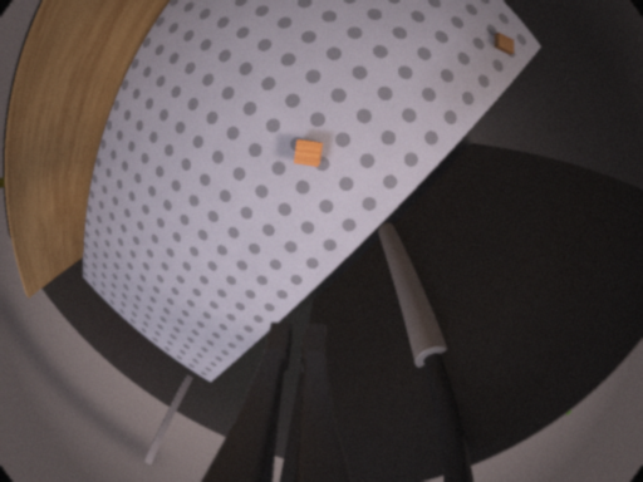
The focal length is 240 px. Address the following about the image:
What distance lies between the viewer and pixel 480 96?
0.28 metres

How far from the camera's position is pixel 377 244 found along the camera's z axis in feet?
4.06

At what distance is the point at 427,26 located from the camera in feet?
0.81

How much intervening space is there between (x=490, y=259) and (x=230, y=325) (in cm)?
68.8

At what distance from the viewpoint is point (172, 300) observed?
52.5cm

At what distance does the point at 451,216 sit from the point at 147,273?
990 millimetres

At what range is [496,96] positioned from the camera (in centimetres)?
27.9

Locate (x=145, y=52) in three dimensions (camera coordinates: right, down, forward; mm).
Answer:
(-344, -368, 281)

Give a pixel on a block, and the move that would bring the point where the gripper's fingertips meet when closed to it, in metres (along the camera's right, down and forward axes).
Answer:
[308, 152], offset (-0.008, -0.163, 0.222)

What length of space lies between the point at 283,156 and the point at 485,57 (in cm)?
38.6

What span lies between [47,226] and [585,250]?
1301 millimetres

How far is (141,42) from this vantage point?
31.2 cm

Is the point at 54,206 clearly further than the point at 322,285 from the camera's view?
No

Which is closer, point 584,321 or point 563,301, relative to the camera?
point 584,321

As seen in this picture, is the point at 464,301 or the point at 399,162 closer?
the point at 399,162

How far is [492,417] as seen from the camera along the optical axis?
0.28 meters

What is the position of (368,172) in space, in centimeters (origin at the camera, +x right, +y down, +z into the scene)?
(7.3, -10.6, 36.2)

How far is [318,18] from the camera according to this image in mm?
261
